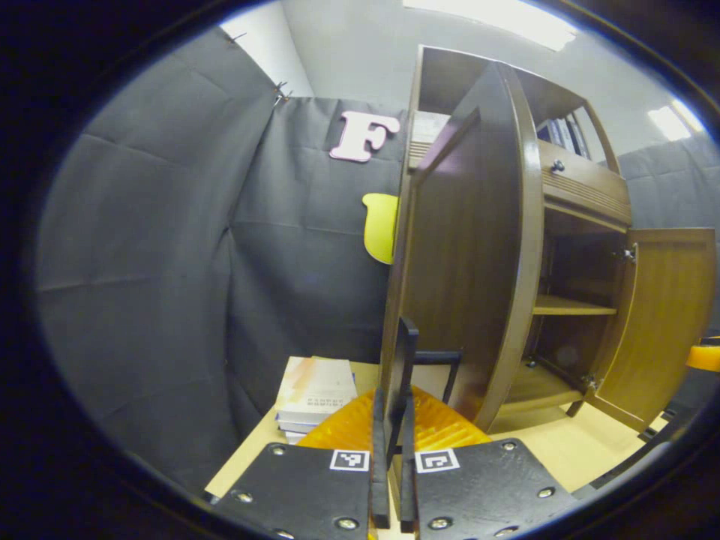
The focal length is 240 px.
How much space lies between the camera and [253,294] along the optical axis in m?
0.38

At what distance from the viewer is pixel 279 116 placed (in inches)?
13.94

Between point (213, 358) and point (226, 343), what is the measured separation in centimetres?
4.5

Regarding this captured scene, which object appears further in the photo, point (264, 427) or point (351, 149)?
point (351, 149)

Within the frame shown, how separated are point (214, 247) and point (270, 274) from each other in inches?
4.46

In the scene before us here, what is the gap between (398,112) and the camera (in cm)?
36.8

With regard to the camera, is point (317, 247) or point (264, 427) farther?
point (317, 247)

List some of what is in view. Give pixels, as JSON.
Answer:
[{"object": "thin dark handle", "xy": [406, 360]}]

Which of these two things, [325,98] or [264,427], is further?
[325,98]

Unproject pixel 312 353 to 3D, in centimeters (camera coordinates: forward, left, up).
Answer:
(40.3, 9.0, -17.2)

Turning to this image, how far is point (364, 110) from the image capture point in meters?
0.37

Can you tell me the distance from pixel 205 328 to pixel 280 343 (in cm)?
14.1

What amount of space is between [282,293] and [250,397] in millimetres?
286

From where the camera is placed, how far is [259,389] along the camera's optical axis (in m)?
0.40

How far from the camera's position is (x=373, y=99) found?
1.280 feet

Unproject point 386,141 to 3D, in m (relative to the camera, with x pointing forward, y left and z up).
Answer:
(0.372, -0.041, 0.266)

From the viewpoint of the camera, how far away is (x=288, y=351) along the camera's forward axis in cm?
39.9

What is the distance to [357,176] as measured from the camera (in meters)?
0.38
